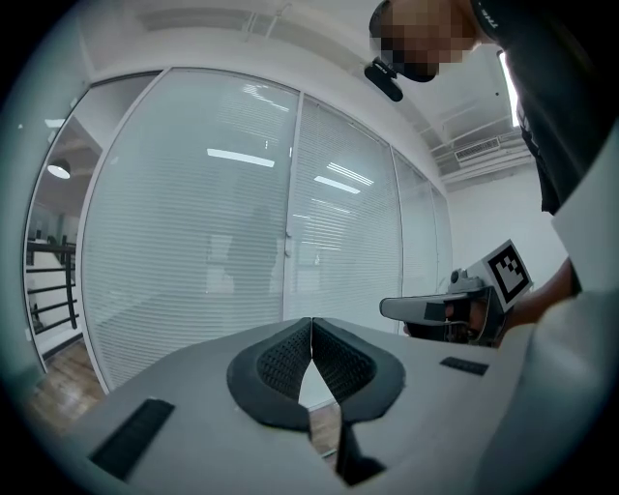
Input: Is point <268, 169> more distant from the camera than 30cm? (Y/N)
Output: Y.
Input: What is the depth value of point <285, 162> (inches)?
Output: About 30.8in.
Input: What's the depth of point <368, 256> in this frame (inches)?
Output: About 40.0in.
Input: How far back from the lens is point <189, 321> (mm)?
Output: About 501mm.
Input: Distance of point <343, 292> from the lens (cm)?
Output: About 88.5cm.
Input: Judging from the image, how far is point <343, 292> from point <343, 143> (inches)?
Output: About 44.8in.
